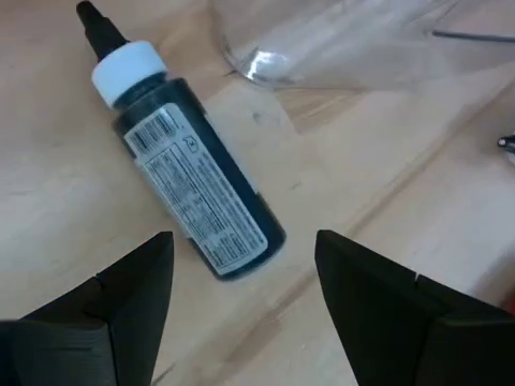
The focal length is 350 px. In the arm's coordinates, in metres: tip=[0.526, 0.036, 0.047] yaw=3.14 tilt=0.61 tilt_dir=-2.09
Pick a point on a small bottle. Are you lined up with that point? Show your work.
Small bottle: pixel (218, 208)
Spot straight below the gripper: (231, 249)
Offset right in the picture ≈ -0.005 m
Offset up in the picture ≈ 0.014 m
Picture right, in the arm's axes = (cos(yaw), sin(yaw)) = (cos(3.14), sin(3.14)) = (-1.000, 0.002)
Picture up, in the arm's axes = (-sin(yaw), cos(yaw)) = (-0.002, -1.000)
Move = offset right · picture right + offset up · picture up = -0.005 · (-1.000, 0.002) + 0.014 · (-0.002, -1.000) = (0.005, -0.014) m
Target = tip + move = (0.526, 0.036) + (0.005, -0.014) = (0.531, 0.022) m
Length of the move = √(0.005² + (-0.014)²) = 0.015 m
Lined up (within 0.02 m)? 0.015 < 0.02, so yes
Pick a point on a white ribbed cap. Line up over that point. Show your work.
White ribbed cap: pixel (132, 62)
Spot straight below the gripper: (231, 249)
Offset right in the picture ≈ -0.038 m
Offset up in the picture ≈ 0.066 m
Picture right, in the arm's axes = (cos(yaw), sin(yaw)) = (cos(3.14), sin(3.14)) = (-1.000, 0.002)
Picture up, in the arm's axes = (-sin(yaw), cos(yaw)) = (-0.002, -1.000)
Move = offset right · picture right + offset up · picture up = -0.038 · (-1.000, 0.002) + 0.066 · (-0.002, -1.000) = (0.038, -0.066) m
Target = tip + move = (0.526, 0.036) + (0.038, -0.066) = (0.564, -0.030) m
Length of the move = √(0.038² + (-0.066)²) = 0.076 m
Lined up before moving (within 0.02 m)? 0.076 ≥ 0.02, so no
